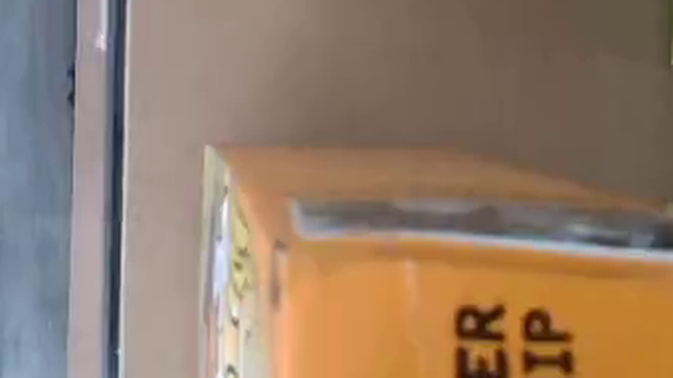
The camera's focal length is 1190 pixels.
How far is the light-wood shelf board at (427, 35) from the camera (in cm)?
27.3
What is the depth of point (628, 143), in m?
0.27
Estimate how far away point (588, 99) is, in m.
0.27
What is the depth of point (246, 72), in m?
0.27
